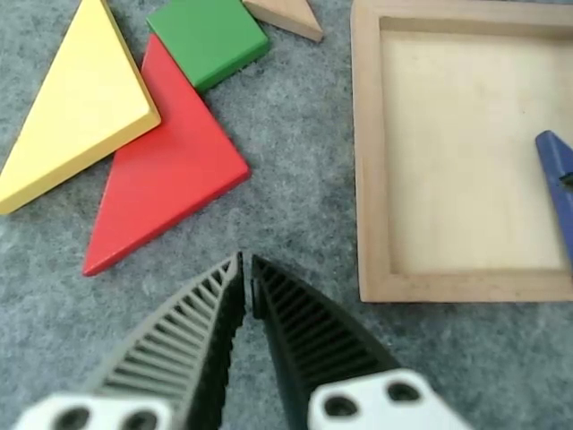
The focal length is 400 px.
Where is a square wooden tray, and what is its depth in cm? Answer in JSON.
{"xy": [447, 153], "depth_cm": 16.2}
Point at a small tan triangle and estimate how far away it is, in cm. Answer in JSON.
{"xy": [287, 17], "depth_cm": 16.6}
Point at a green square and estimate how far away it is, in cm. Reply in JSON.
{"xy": [206, 36], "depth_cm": 15.6}
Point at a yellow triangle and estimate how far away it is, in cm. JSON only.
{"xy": [76, 107], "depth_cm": 14.1}
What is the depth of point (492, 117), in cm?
16.6
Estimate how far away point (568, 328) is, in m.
0.15
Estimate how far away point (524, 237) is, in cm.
15.7
